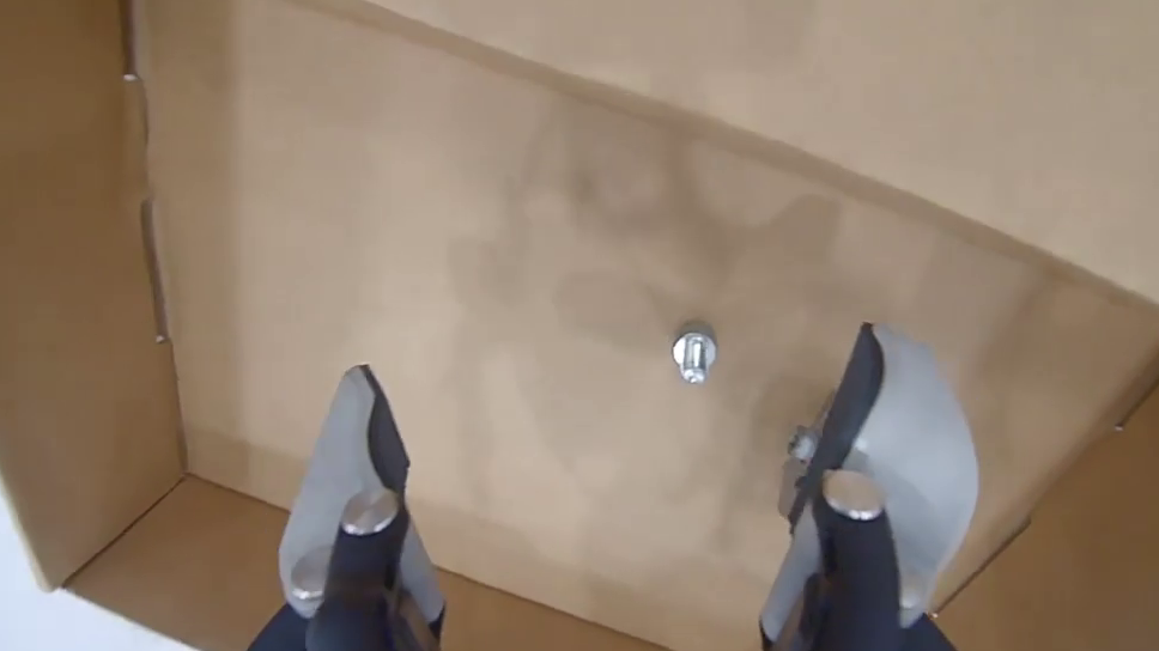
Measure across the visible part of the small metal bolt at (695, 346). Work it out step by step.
Physical size ≈ 1.8 cm
Endpoints: (695, 322), (695, 383)
Size in the image = 383 - 322 = 61 px
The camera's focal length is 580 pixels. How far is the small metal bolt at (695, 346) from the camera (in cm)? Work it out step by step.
Distance = focal length · physical size / size in the image = 580 · 1.8 / 61 = 17.1 cm
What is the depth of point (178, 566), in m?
0.21
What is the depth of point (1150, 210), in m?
0.08
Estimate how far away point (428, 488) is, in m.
0.22
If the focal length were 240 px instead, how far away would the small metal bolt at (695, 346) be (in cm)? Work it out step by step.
Distance = focal length · physical size / size in the image = 240 · 1.8 / 61 = 7.1 cm
